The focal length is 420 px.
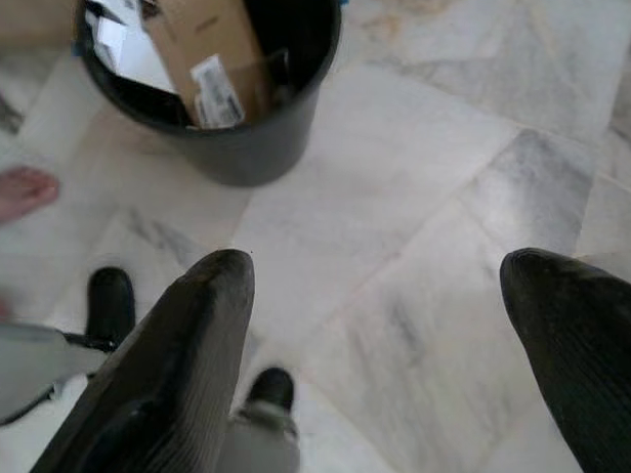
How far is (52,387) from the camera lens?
445 mm

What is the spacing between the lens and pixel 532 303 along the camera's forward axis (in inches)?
3.40

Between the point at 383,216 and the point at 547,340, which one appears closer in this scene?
the point at 547,340

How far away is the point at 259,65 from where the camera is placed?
632 millimetres

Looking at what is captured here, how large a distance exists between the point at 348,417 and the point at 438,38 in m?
0.683

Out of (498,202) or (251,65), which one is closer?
(251,65)

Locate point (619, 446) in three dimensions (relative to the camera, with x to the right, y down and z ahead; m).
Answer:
(0.046, 0.032, 0.064)

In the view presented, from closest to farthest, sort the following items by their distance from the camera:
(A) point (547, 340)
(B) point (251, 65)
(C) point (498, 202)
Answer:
(A) point (547, 340) < (B) point (251, 65) < (C) point (498, 202)

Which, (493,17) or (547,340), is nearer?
(547,340)

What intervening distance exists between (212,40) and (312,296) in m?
0.410

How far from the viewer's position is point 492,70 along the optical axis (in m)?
0.759

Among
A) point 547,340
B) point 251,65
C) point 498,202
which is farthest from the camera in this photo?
point 498,202

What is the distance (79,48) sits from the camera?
454 mm

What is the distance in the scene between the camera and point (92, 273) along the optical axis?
68.2cm

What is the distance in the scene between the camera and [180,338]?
6.2cm

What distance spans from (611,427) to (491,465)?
2.407ft

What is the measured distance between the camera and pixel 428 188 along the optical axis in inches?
28.57

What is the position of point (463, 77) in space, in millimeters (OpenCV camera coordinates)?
(270, -292, 754)

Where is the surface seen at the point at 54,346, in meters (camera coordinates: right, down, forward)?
(-0.268, 0.113, 0.428)

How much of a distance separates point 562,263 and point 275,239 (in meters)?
0.629

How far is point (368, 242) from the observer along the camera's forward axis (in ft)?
2.319

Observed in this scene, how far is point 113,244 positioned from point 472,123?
0.659m

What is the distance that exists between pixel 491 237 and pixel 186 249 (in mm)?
521
